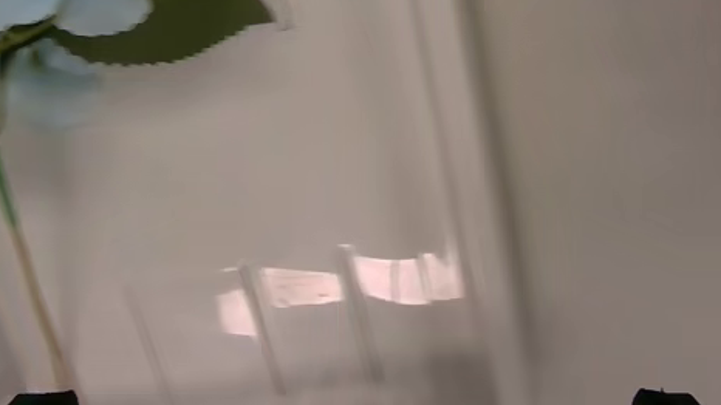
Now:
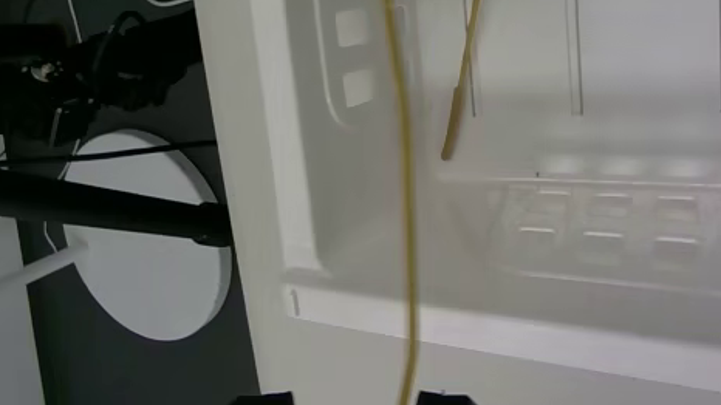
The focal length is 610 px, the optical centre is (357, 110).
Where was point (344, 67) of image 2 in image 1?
out of view
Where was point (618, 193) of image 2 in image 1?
out of view
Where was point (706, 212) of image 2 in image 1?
out of view
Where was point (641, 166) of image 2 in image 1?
out of view
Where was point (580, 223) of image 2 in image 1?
out of view
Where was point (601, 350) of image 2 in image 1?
out of view
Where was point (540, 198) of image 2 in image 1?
out of view
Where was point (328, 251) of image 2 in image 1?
out of view
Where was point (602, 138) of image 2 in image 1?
out of view
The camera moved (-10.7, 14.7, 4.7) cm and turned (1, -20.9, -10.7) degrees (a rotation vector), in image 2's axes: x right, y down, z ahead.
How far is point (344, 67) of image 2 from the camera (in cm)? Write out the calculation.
Same point in image 1: out of view, so can't triangulate
Estimated depth ≈ 25.2 cm
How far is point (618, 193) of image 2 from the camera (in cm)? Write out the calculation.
Same point in image 1: out of view, so can't triangulate
Estimated depth ≈ 26.5 cm
